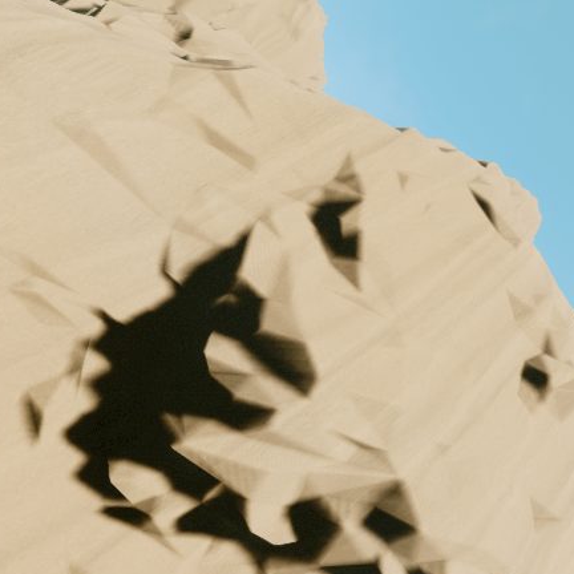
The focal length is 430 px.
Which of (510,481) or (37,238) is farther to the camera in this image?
(510,481)

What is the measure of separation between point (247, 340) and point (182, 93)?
432 centimetres

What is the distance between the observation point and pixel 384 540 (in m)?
6.74

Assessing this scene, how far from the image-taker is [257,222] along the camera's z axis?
321 inches

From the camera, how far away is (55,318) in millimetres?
6970

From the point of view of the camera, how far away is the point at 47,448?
638 cm

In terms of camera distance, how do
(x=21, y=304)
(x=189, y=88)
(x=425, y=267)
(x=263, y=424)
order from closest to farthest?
(x=263, y=424) → (x=21, y=304) → (x=189, y=88) → (x=425, y=267)

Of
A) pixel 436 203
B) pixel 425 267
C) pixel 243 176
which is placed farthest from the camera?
pixel 436 203

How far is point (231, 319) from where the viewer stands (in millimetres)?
7250

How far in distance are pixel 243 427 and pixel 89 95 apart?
18.5ft

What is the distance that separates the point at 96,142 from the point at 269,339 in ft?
13.7

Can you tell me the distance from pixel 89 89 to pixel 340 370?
19.3 feet

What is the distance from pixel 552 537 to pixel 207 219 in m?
9.06

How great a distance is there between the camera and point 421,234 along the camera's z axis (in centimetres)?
903

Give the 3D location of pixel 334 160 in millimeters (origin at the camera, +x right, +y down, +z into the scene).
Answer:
(980, -2581, 8709)

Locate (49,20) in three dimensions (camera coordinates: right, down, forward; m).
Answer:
(-3.48, -3.92, 6.50)

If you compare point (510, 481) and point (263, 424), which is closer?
point (263, 424)

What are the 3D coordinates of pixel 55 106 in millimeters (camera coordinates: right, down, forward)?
(-3494, -2717, 6644)

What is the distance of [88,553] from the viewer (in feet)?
20.6

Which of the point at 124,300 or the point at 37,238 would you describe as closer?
the point at 37,238

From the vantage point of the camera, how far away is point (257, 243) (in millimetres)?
7903

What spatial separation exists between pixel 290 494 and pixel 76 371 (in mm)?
3940

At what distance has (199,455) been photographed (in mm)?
6258
